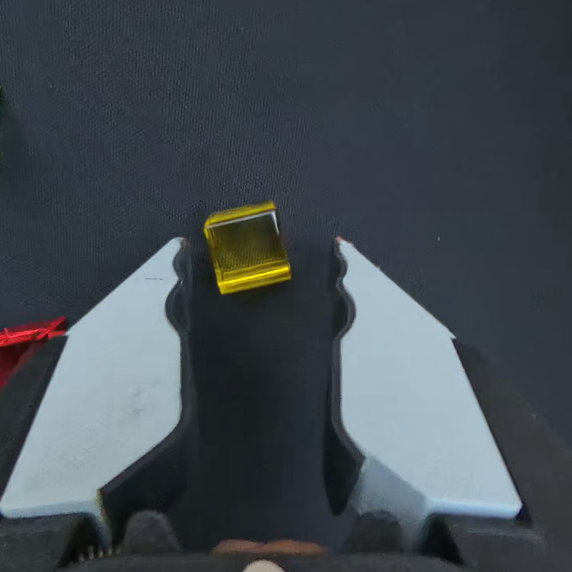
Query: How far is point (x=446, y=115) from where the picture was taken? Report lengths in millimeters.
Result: approximately 164 mm
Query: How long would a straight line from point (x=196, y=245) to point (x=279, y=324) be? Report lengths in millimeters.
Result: approximately 46 mm
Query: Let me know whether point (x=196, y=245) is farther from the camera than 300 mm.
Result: no
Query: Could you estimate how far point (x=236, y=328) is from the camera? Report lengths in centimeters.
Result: approximately 17.6 cm
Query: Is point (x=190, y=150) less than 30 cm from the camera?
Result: yes
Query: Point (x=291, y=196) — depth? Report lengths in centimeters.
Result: approximately 16.4 cm
